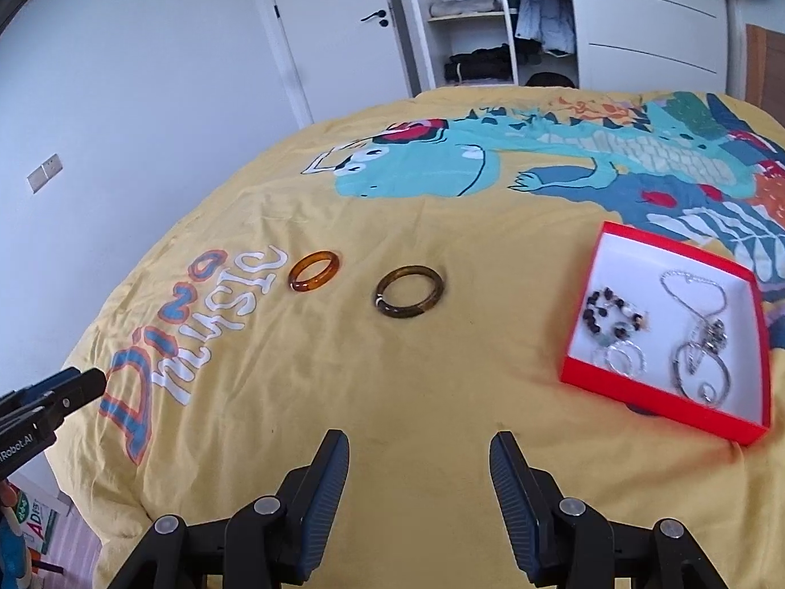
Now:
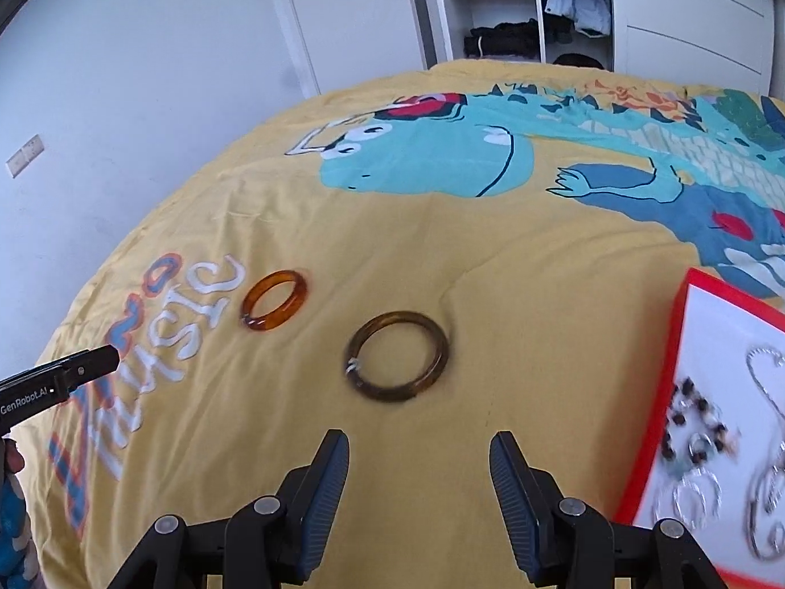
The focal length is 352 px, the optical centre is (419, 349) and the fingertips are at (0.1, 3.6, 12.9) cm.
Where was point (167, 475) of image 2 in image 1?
[236, 387]
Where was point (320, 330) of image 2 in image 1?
[352, 284]
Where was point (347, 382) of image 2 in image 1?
[376, 309]
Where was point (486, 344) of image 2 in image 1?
[467, 280]
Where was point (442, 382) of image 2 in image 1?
[440, 303]
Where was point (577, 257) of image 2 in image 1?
[528, 227]
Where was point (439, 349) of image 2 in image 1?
[437, 284]
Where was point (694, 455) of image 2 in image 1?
[617, 332]
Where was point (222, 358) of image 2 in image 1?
[276, 310]
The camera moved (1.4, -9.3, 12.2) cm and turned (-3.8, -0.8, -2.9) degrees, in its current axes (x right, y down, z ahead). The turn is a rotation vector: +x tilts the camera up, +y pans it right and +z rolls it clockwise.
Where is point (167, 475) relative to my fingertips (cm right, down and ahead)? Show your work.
In image 1: (236, 387)
Lens distortion: too large to triangulate
Estimated depth: about 22.0 cm
Right of the camera: about -20.7 cm
Down from the camera: about 10.4 cm
Offset = (right, down, depth) - fingertips = (-20.7, 10.4, 22.0) - (0.1, 3.6, 12.9) = (-20.8, 6.8, 9.1) cm
Is that point where the fingertips would close? no
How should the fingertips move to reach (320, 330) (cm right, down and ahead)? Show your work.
In image 1: (352, 284)
Lens distortion: small
Corrected for the turn = (352, 284) rotated by (3.8, 0.8, 2.9) degrees = (360, 256)
Parallax in y = 256 - 330 = -74 px
Pixels from centre = 256 - 349 = -93 px
Depth = (focal length * move down - pixels from centre * move ahead) / parallax = (352 * (-9.3) - (-93) * 12.2) / (-74) = (-3273.6 - (-1134.6)) / (-74) = -2139 / (-74) = 28.9 cm
Right of the camera: about -8.3 cm
Down from the camera: about -1.6 cm
Offset = (right, down, depth) - fingertips = (-8.3, -1.6, 28.9) - (0.1, 3.6, 12.9) = (-8.4, -5.2, 16.0) cm
Is that point where the fingertips would close? no
